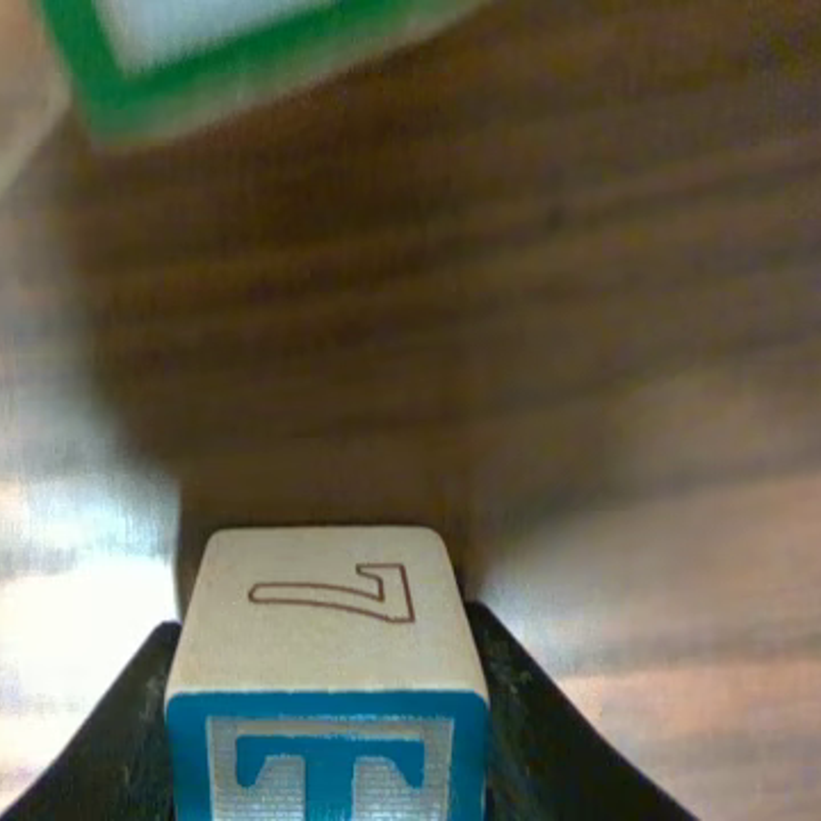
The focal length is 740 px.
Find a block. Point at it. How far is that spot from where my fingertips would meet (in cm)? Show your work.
Where the fingertips would meet: pixel (301, 678), depth ≈ 9.5 cm
Block: pixel (327, 687), depth ≈ 7.0 cm
Ahead = object depth − fingertip depth = 7.0 − 9.5 = -2.5 cm
Right of the fingertips ≈ 0.3 cm
Down from the fingertips ≈ -0.8 cm
Total distance = √(ahead² + right² + down²) = √((-2.5)² + 0.3² + (-0.8)²) = 2.6 cm
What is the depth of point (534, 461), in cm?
9.3
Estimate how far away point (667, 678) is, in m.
0.105
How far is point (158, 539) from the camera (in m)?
0.098
